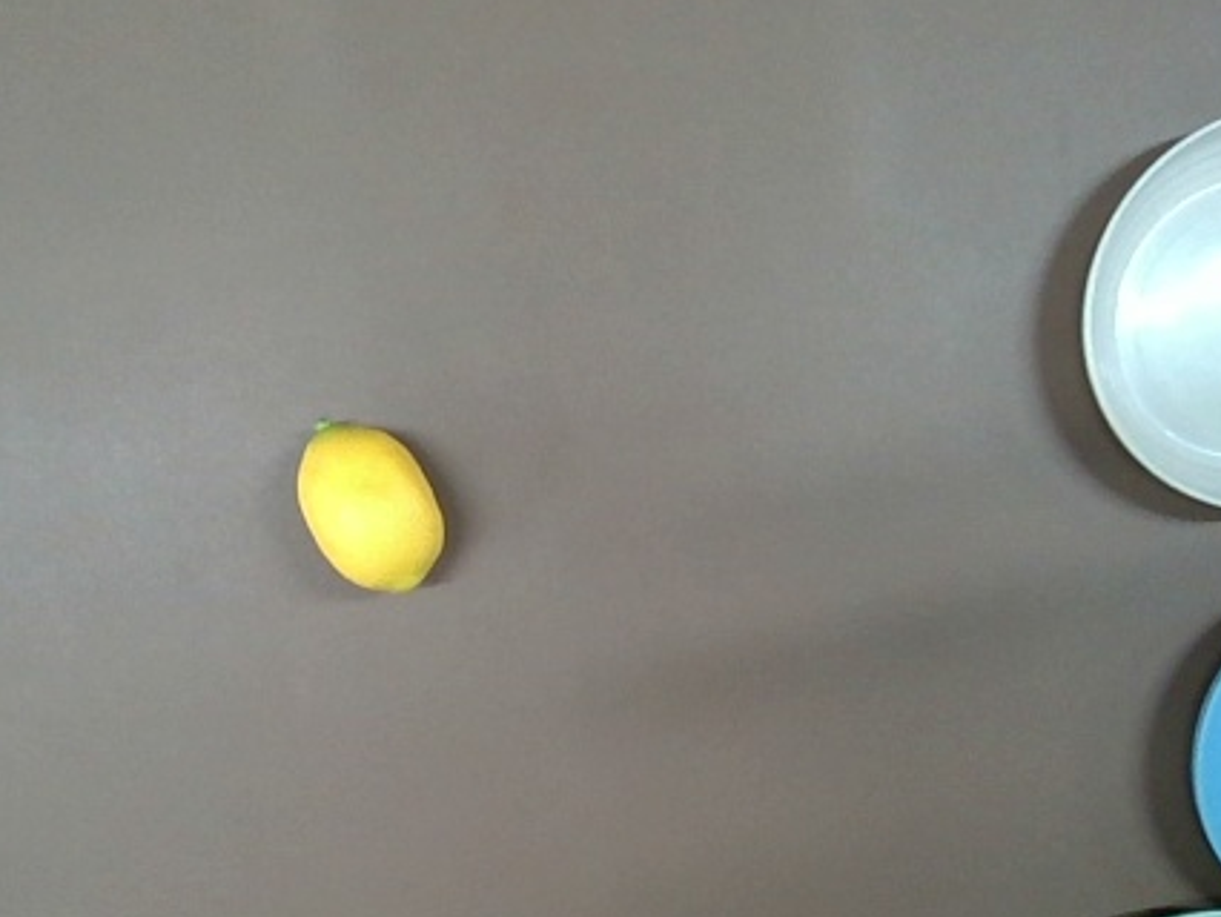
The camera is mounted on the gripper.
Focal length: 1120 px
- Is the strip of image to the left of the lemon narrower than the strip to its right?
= yes
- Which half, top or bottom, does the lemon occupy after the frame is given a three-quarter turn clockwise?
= bottom
